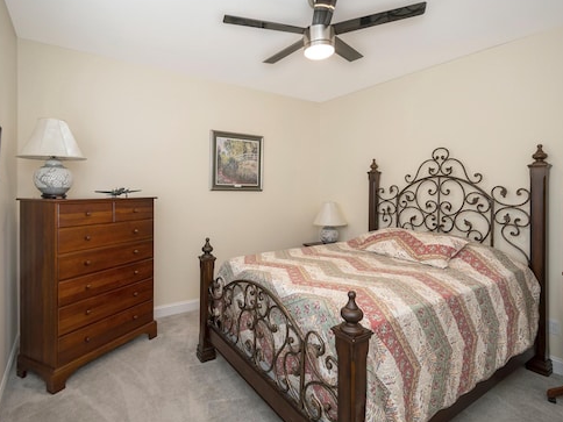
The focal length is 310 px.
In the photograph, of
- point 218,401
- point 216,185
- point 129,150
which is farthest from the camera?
point 216,185

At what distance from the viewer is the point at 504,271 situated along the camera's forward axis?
231 centimetres

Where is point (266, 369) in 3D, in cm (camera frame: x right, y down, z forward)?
(-9, 96, 191)

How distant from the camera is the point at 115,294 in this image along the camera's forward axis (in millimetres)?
2384

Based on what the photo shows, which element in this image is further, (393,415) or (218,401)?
(218,401)

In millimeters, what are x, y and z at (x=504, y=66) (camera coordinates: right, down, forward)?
(1845, -1207, 2641)

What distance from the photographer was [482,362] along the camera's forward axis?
76.6 inches

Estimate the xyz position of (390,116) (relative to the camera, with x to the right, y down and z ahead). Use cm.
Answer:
(120, -106, 349)

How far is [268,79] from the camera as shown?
341cm

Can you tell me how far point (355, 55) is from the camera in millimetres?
2193

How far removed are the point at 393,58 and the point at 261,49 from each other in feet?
4.07

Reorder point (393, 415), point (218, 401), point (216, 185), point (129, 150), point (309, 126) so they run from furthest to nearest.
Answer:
1. point (309, 126)
2. point (216, 185)
3. point (129, 150)
4. point (218, 401)
5. point (393, 415)

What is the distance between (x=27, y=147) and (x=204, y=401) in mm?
2076

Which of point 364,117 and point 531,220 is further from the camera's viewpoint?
point 364,117

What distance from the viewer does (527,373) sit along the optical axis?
2.46m

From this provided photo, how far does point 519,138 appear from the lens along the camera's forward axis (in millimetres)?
2608

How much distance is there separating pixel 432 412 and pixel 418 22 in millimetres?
2471

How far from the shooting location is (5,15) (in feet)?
6.40

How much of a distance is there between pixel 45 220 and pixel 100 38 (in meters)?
1.57

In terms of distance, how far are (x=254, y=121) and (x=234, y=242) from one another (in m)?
1.50

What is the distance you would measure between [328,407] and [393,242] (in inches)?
66.3

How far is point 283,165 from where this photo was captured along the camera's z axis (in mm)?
4074

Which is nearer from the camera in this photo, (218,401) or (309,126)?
(218,401)
